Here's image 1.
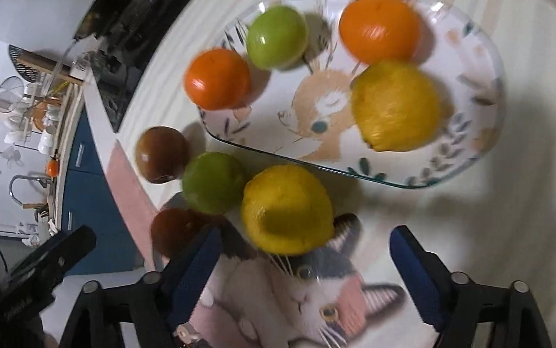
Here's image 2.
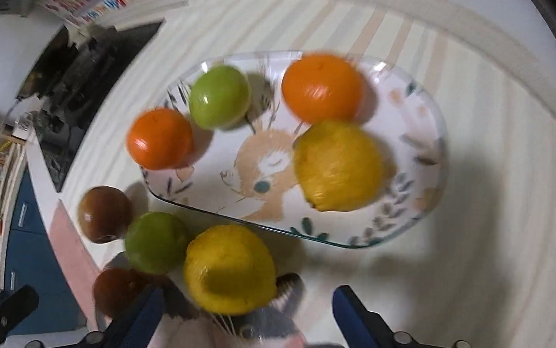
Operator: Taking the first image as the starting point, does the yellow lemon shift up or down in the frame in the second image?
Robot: down
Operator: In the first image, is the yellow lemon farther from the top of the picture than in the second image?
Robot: no
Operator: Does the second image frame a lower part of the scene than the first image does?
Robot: no
